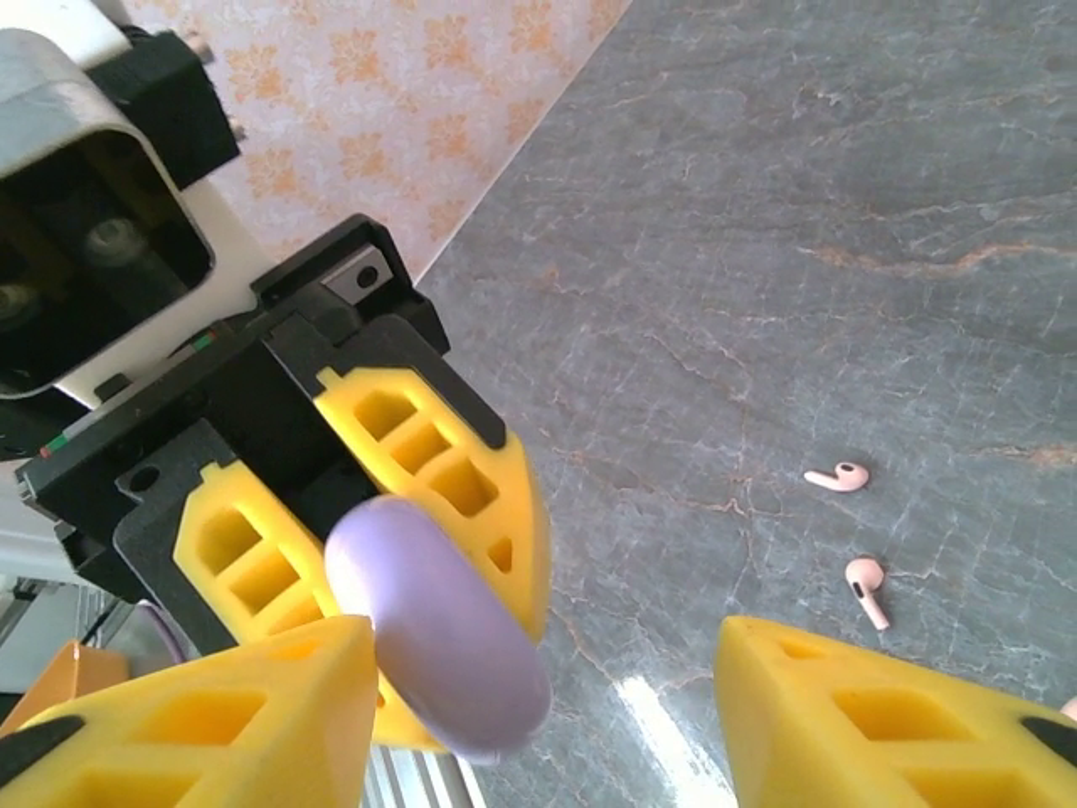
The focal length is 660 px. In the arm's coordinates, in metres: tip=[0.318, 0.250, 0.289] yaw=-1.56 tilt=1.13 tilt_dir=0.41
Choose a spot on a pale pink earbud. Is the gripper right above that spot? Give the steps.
Pale pink earbud: at (850, 478)
Where the gripper would land: (953, 734)
Error right in the picture ≈ -0.013 m
Error up in the picture ≈ 0.117 m
Picture right, in the arm's axes = (cos(yaw), sin(yaw)) = (cos(-1.56), sin(-1.56)) = (0.011, -1.000)
Picture up, in the arm's axes = (-sin(yaw), cos(yaw)) = (1.000, 0.011)
Move = error right × picture right + error up × picture up = -0.013 × (0.011, -1.000) + 0.117 × (1.000, 0.011) = (0.117, 0.014) m
Goal = tip + move = (0.318, 0.250) + (0.117, 0.014) = (0.435, 0.264) m
Length of the move = √(0.117² + 0.014²) = 0.118 m
Lined up (within 0.02 m)? 0.118 ≥ 0.02, so no
